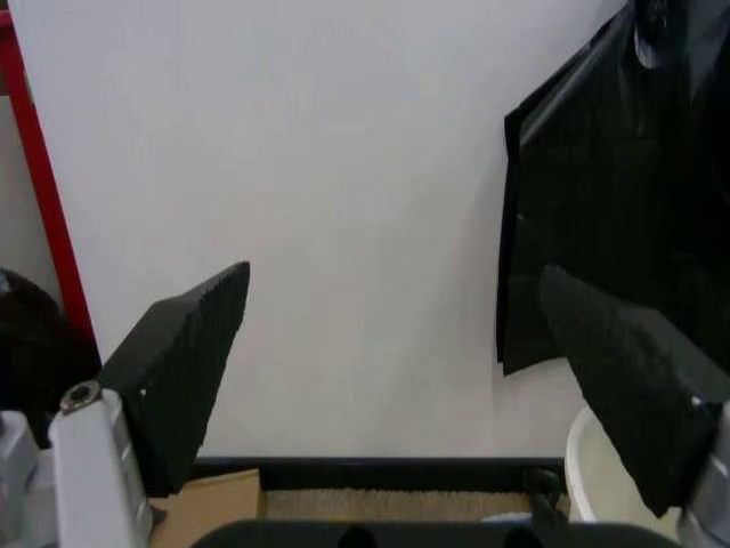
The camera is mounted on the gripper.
What's the depth of the spot at pixel (41, 348) in this frame?
[A] 111.7cm
[B] 30.9cm
[C] 212.4cm
[D] 58.7cm
Answer:
D
The spot at pixel (502, 470) — depth?
[A] 31.5cm
[B] 55.9cm
Answer:
B
Does the spot at pixel (330, 152) appear closer to the camera than the spot at pixel (211, 492) in this picture?
[A] Yes
[B] No
Answer:
A
At what distance from the camera does the spot at pixel (432, 399) appear?
[A] 36.1cm
[B] 24.8cm
[C] 52.7cm
Answer:
C
From the camera's viewpoint, is the spot at pixel (202, 78) closer in than the spot at pixel (179, 268)?
[A] No
[B] Yes
Answer:
B
